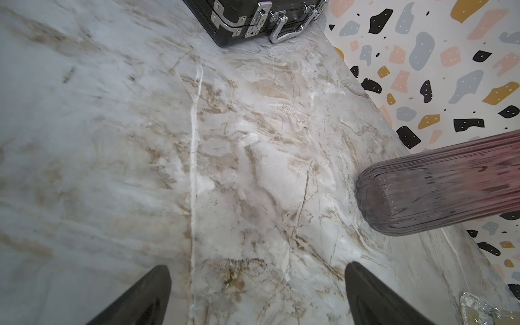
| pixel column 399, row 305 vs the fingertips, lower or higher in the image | lower |
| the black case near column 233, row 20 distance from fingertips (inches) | 9.2 |
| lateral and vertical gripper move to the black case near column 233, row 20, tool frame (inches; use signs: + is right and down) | -1.0, -5.3 |
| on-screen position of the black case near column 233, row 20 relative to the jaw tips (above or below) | above |
